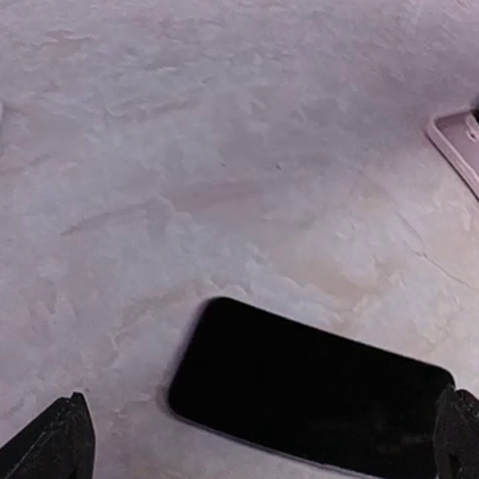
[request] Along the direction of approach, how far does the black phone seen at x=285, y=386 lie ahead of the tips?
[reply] 93 mm
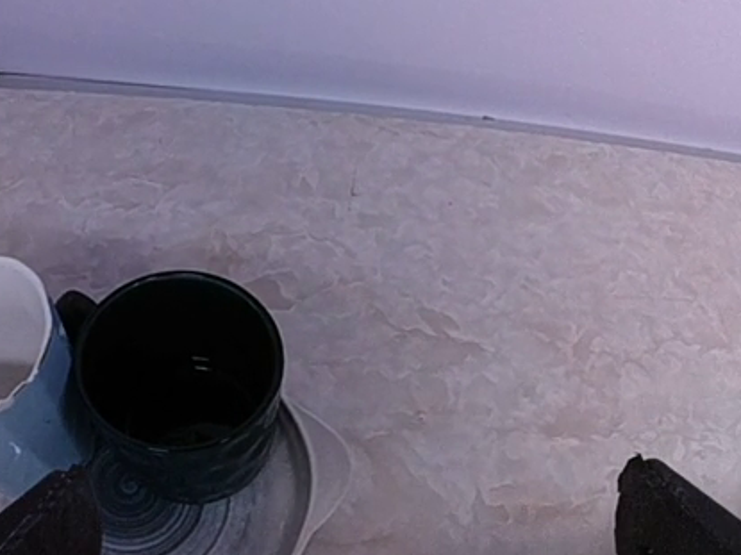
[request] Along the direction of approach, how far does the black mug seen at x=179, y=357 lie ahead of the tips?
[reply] 174 mm
